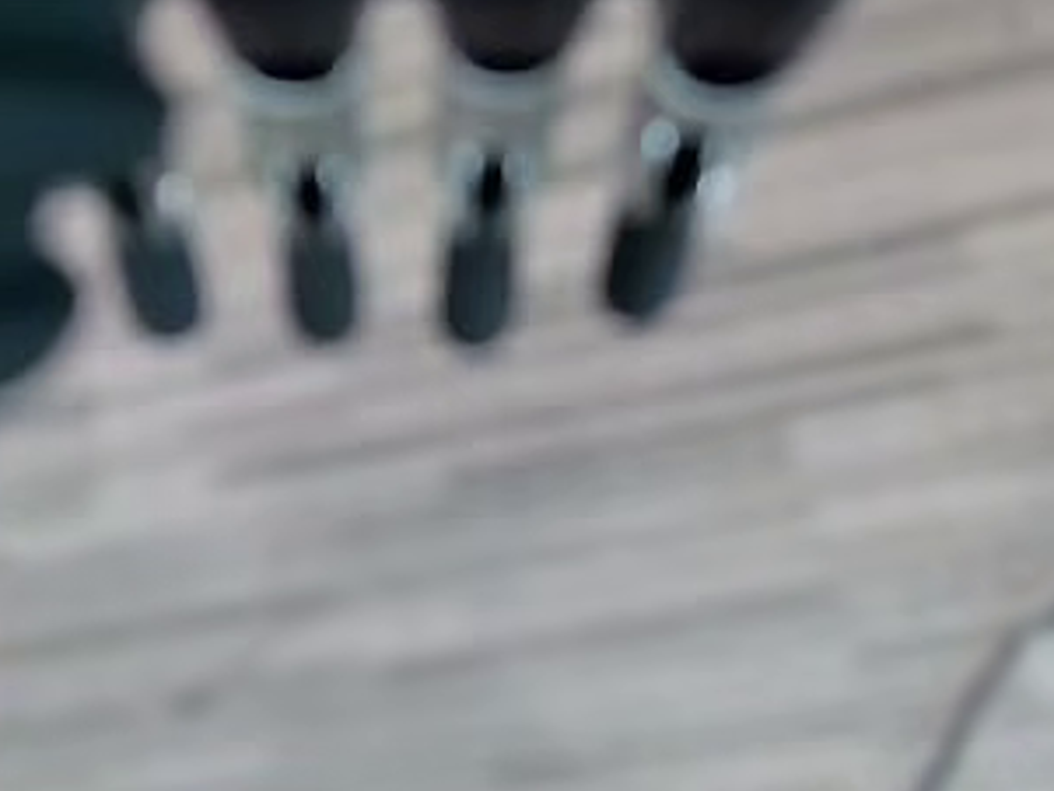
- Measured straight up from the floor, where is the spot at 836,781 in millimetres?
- 0 mm
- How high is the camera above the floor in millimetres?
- 628 mm
